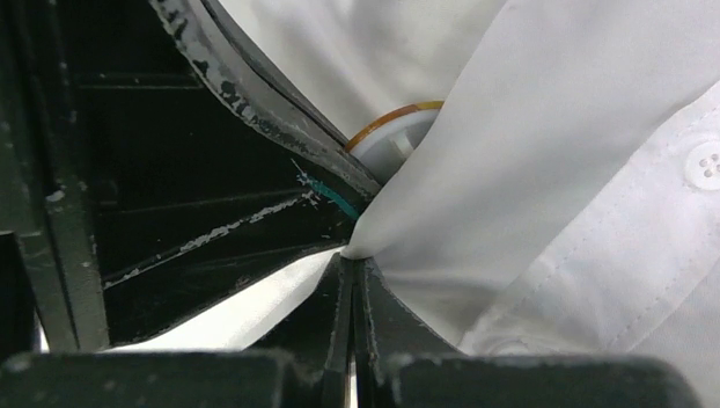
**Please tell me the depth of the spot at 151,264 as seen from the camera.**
10.0 cm

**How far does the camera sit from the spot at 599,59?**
13.5 cm

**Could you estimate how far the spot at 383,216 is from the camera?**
13.3 cm

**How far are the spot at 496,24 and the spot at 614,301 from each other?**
8.2 cm

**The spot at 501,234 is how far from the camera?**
13.9 cm

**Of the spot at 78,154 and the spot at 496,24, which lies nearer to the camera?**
The spot at 78,154

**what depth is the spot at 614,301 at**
13.5 cm

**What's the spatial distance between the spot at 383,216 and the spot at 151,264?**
5.9 cm

